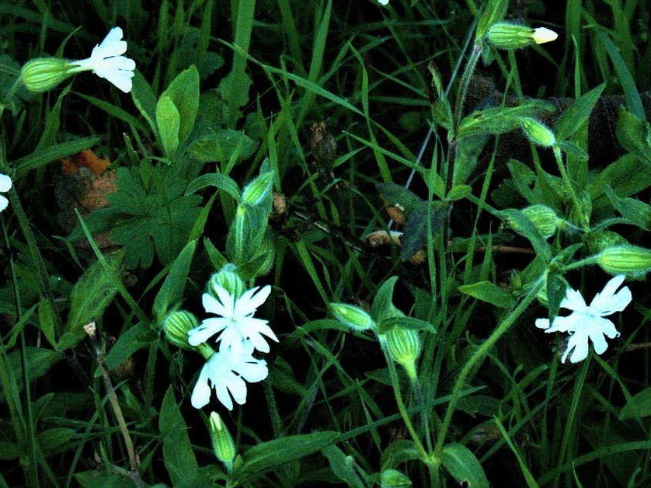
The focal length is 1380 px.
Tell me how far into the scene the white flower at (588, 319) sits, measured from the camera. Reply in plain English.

Seen from the camera, the white flower at (588, 319) lies at a depth of 40 centimetres.

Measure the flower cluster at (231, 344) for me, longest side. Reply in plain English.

In real life, the flower cluster at (231, 344) is about 3 centimetres long.

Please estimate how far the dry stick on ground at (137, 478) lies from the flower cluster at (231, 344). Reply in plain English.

Measured point to point, the dry stick on ground at (137, 478) and the flower cluster at (231, 344) are 5 centimetres apart.

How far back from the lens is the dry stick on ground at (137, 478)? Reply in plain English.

The dry stick on ground at (137, 478) lies at roughly 38 centimetres from the camera.

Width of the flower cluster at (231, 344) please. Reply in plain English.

Measured across, the flower cluster at (231, 344) comes to 2 centimetres.

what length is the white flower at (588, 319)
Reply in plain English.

Along its longest axis, the white flower at (588, 319) measures 3 centimetres.

